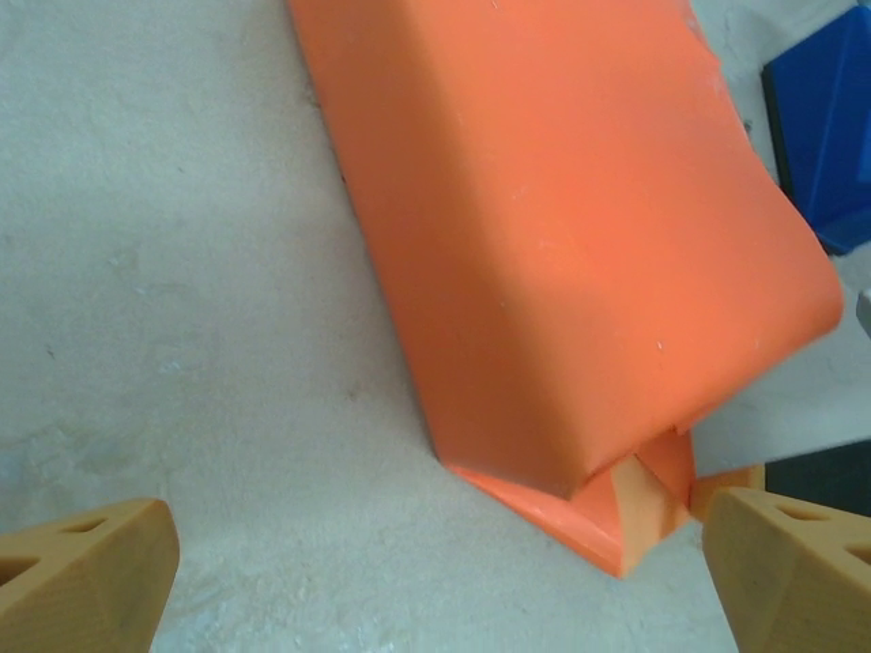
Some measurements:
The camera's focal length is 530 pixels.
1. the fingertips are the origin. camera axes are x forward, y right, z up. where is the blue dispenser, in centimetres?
(25.8, 26.8, 15.9)
